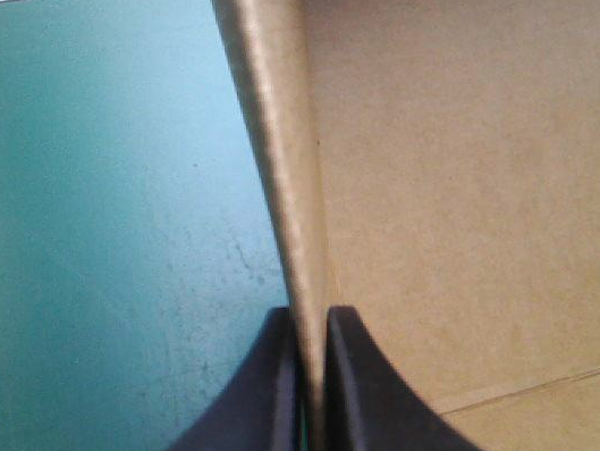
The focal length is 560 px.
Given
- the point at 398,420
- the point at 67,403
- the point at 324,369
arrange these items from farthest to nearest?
1. the point at 67,403
2. the point at 324,369
3. the point at 398,420

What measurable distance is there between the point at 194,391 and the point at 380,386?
29.0cm

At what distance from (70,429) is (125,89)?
242 mm

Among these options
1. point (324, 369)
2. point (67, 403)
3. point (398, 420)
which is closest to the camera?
point (398, 420)

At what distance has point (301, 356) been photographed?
0.328ft

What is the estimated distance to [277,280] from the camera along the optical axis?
38.3cm

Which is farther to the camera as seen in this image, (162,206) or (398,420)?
(162,206)

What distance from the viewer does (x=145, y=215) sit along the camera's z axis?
39.5cm

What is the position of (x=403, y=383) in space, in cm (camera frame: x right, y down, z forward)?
(1.6, 2.4, 8.7)

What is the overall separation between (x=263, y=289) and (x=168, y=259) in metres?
0.07

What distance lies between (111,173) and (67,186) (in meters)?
0.03

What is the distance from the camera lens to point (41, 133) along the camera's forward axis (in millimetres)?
411

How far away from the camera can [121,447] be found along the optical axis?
337 millimetres

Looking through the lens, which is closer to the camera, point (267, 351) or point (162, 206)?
point (267, 351)

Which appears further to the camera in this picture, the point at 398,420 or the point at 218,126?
the point at 218,126

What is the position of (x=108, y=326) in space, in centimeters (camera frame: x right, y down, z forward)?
(-12.1, 6.4, 36.3)

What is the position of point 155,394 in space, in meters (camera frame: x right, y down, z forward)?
(-0.088, 0.103, 0.350)

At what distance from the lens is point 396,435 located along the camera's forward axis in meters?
0.07

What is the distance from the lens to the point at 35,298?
0.37 metres

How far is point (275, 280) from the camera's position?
1.255ft

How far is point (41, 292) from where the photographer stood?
0.37 m

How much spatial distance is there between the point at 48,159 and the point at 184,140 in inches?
3.76
